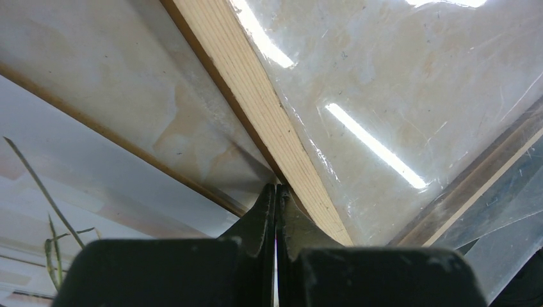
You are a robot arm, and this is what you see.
What's the camera's distance to point [141, 48]?
1) 94 mm
2) 372 mm
3) 149 mm
4) 235 mm

1) 94 mm

Is point [467, 259] located more distant from the camera compared to point [527, 114]?
1) No
2) Yes

2) Yes

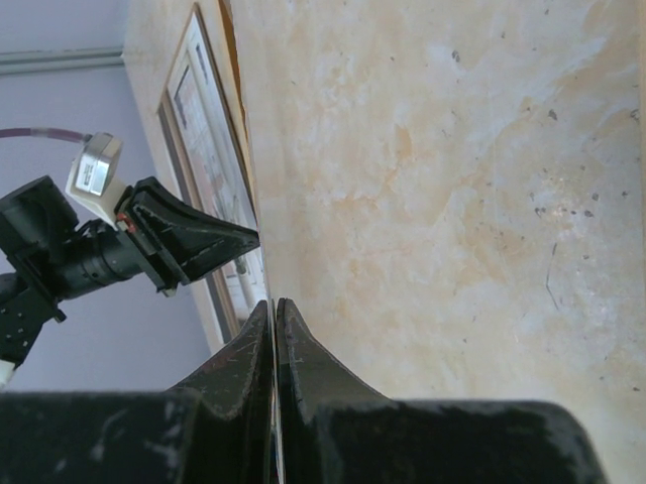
What's the camera's distance to point [452, 115]?
1) 224 mm
2) 112 mm

1) 224 mm

Is point [503, 80] located more distant from the camera compared to point [426, 386]?
1) Yes
2) No

2) No

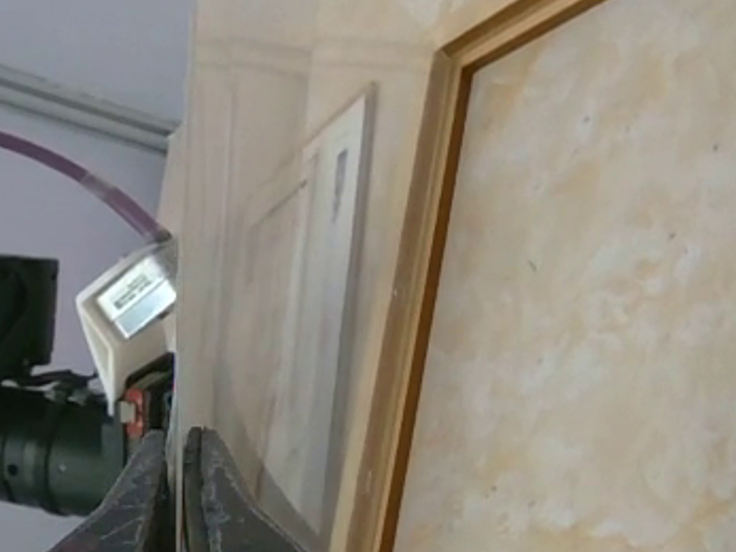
What's the camera's distance to point [662, 37]?
1) 610 mm
2) 337 mm

2) 337 mm

Is point [658, 139] located more distant from the camera compared to point [3, 177]?
1) No
2) Yes

1) No

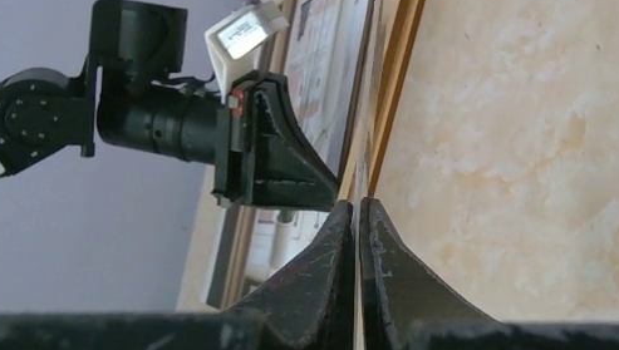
What's the camera's distance to point [244, 113]?
1) 405 mm
2) 207 mm
3) 792 mm

1) 405 mm

Is point [251, 156] located more distant from the camera compared to point [340, 49]?
1) No
2) Yes

1) No

